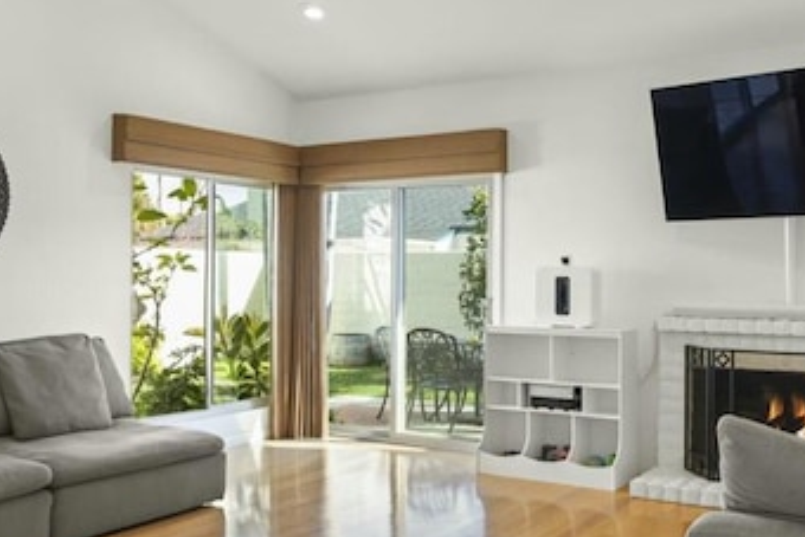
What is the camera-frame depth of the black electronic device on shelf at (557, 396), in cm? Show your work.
Edges: (526, 395), (582, 399)
Physical size across the view ≈ 35.1 cm
Size in pixels = √((582 - 526)² + (399 - 395)²) = 56 px
Focal length ≈ 980 px
Distance from the camera = focal length · physical size / size in pixels = 980 · 35.1 / 56 = 614.2 cm
